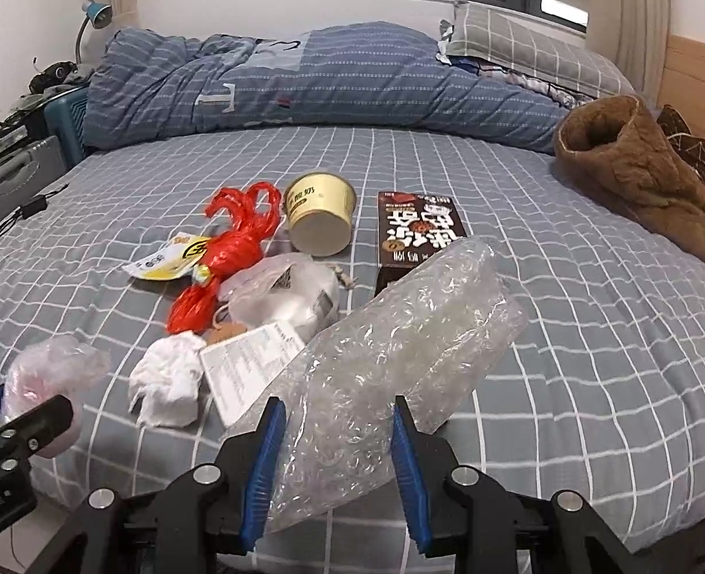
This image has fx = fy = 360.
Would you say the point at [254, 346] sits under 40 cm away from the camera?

yes

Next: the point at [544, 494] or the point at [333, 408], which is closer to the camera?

the point at [333, 408]

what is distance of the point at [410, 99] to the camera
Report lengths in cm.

approximately 82.2 cm

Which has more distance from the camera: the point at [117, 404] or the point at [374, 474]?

the point at [117, 404]

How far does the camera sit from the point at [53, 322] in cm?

approximately 30.0 cm

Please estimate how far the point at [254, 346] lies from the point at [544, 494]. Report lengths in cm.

approximately 22.9 cm

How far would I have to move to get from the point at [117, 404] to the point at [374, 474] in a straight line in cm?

approximately 22.7 cm

